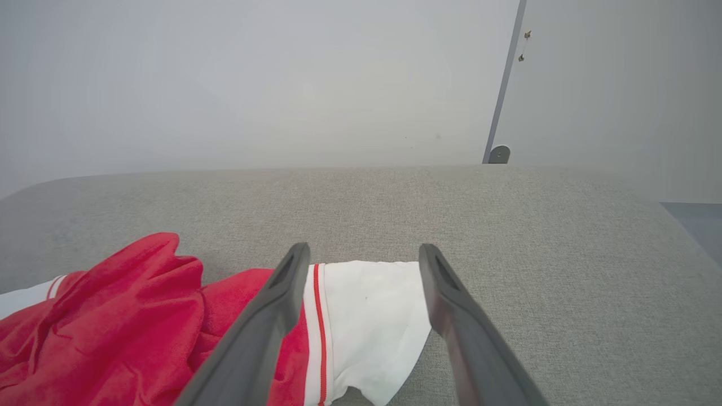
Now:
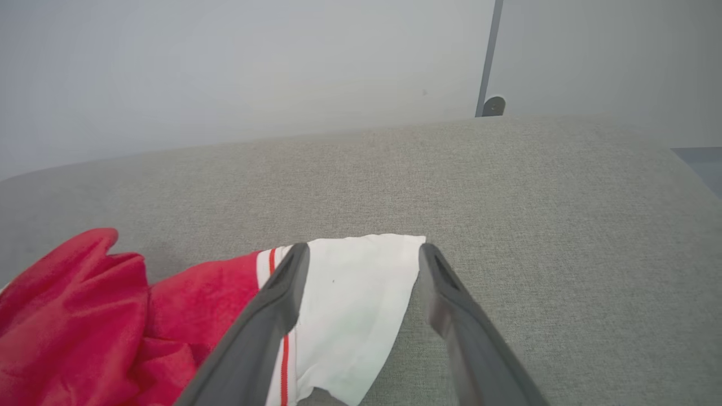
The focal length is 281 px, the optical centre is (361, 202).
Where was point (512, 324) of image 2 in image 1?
[518, 344]
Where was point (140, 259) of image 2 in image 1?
[198, 263]
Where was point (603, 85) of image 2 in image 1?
[601, 142]
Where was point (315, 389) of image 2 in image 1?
[349, 388]
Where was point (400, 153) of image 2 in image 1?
[419, 189]
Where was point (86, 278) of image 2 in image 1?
[154, 274]
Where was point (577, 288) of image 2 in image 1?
[575, 318]
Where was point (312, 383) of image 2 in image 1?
[347, 383]
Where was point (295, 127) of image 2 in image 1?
[317, 159]
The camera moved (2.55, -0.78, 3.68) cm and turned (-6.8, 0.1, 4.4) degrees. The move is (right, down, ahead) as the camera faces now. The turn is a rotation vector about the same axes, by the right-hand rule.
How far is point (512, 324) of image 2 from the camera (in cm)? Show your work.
Same point in image 1: (518, 344)
Lens distortion: small
Without the rotation = (518, 344) rotated by (6.8, -0.1, -4.4) degrees = (519, 293)
Disparity in y = 293 − 324 = -31 px
Pixels from centre = 293 − 202 = 91 px
Depth = (focal length × move down − pixels from centre × move ahead) / disparity = (281 × (-0.78) − 91 × 3.68) / (-31) = (-219.18 − 334.88) / (-31) = -554.06 / (-31) = 17.9 cm
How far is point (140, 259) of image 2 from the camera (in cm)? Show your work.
Same point in image 1: (198, 263)
Lens distortion: small
Without the rotation = (198, 263) rotated by (6.8, -0.1, -4.4) degrees = (205, 241)
Disparity in x = 205 − 140 = 65 px
Pixels from centre = 205 − 361 = -156 px
Depth = (focal length × move right − pixels from centre × move ahead) / disparity = (281 × 2.55 − (-156) × 3.68) / 65 = (716.55 − (-574.08)) / 65 = 1290.63 / 65 = 19.9 cm
